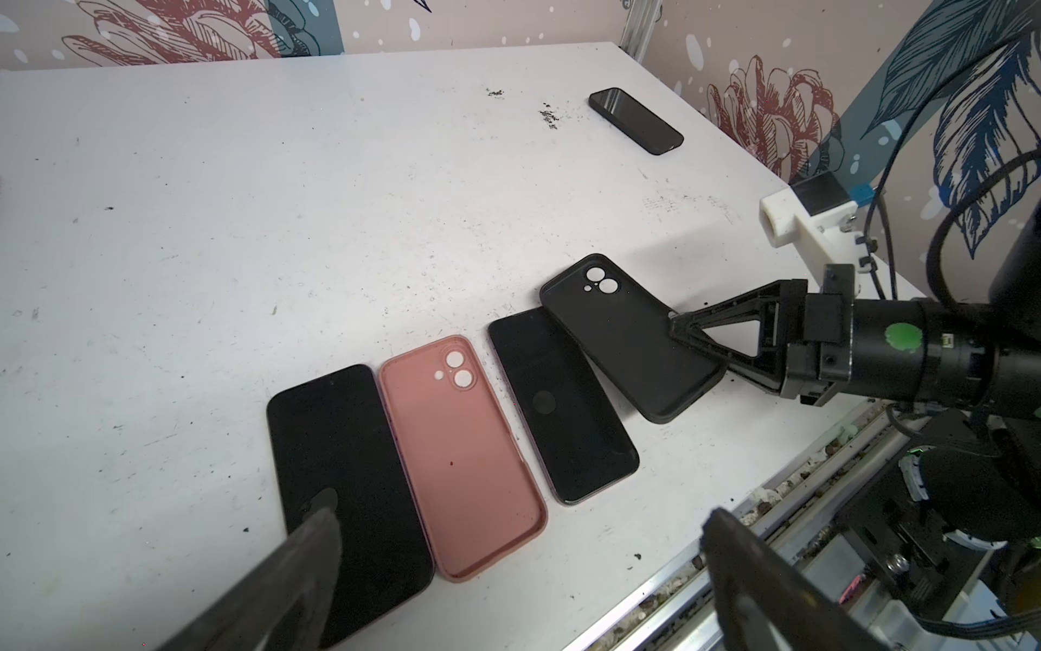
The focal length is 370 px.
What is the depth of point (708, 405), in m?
0.32
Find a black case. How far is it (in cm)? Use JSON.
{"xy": [626, 338], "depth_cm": 29.4}
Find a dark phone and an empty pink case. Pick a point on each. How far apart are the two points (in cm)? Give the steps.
Dark phone: at (344, 490), depth ≈ 23.1 cm
Empty pink case: at (461, 451), depth ≈ 26.0 cm
Offset in the image plane ≈ 7.1 cm
Depth offset = 26.0 − 23.1 = 2.9 cm
Distance = √(offset in the image plane² + depth offset²) = √(7.1² + 2.9²) = 7.7 cm
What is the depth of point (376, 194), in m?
0.39
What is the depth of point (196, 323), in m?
0.28
